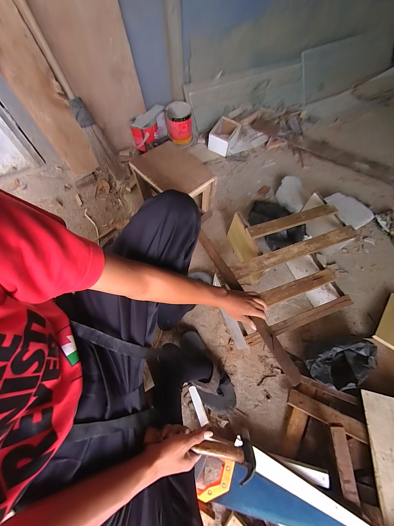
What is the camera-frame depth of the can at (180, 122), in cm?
117.2
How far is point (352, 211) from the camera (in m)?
0.902
